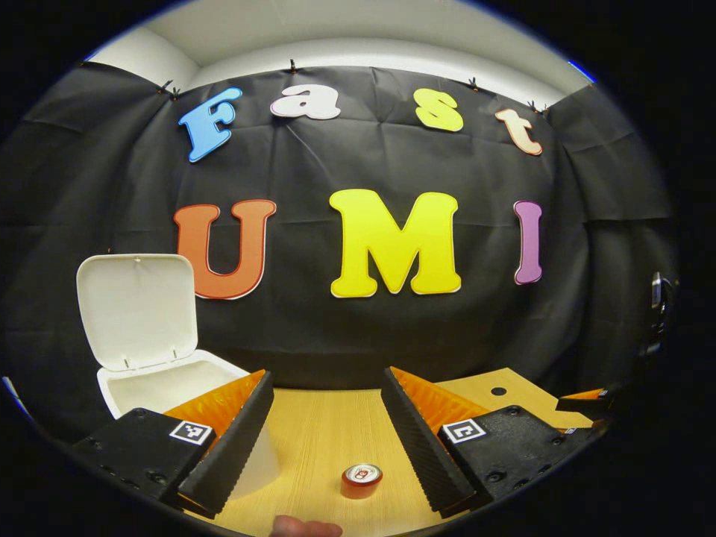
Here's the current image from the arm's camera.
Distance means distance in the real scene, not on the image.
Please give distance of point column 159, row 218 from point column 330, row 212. ~50.7cm
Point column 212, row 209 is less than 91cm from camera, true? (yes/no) yes
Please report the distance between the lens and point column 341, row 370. Point column 341, row 370 sits about 58.4cm away.
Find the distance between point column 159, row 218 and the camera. It's about 50.0cm away.
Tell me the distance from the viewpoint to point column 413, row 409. The camera is 9.1cm from point column 413, row 409.
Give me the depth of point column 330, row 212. Around 55.9cm.
